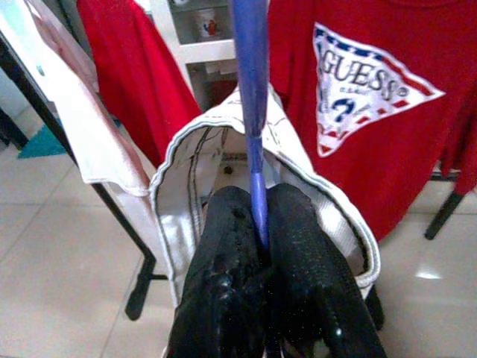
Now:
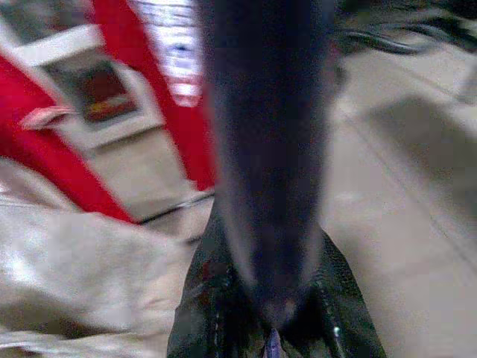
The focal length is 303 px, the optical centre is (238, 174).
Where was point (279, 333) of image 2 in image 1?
moved
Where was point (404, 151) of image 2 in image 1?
out of view
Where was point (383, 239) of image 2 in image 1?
out of view
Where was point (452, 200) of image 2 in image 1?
out of view
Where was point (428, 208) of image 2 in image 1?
out of view
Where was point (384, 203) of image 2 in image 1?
out of view
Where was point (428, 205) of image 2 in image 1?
out of view
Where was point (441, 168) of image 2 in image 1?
out of view
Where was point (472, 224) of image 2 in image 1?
out of view
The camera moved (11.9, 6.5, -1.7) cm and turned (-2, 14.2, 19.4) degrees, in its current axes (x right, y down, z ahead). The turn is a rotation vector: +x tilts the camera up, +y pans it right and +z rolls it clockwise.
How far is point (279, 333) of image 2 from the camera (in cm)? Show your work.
In image 1: it moved, so can't triangulate
Depth by eye ~ 6.5 cm
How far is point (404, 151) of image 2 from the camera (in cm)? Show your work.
In image 1: out of view, so can't triangulate
Depth by eye ~ 93.3 cm
